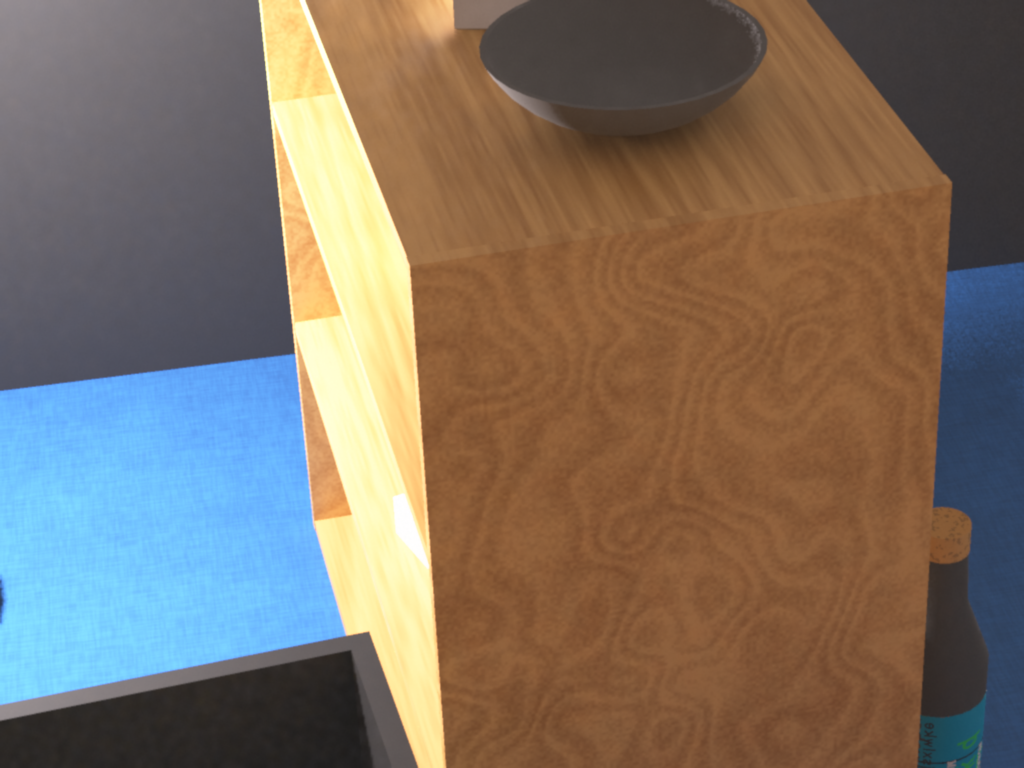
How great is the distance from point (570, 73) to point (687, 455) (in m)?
0.20

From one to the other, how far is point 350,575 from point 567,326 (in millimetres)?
636

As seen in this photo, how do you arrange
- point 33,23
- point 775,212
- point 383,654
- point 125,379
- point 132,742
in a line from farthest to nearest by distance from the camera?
1. point 125,379
2. point 33,23
3. point 383,654
4. point 132,742
5. point 775,212

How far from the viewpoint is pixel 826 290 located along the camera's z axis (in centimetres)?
121.5

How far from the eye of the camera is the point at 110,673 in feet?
5.67

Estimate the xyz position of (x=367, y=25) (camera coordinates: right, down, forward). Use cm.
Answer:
(-7.6, -18.9, 136.6)

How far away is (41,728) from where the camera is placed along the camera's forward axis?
4.722ft

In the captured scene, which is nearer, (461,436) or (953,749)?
(461,436)

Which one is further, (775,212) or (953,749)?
(953,749)

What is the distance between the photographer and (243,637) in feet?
5.75

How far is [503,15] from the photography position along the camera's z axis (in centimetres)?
129.3

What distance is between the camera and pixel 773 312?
3.984ft

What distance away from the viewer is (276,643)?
5.729ft

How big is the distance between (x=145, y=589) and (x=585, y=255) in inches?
28.35

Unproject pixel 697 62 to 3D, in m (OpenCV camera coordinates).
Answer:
(0.093, -0.161, 1.295)

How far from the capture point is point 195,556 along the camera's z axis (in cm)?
183.2

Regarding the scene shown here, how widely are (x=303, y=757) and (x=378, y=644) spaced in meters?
0.23
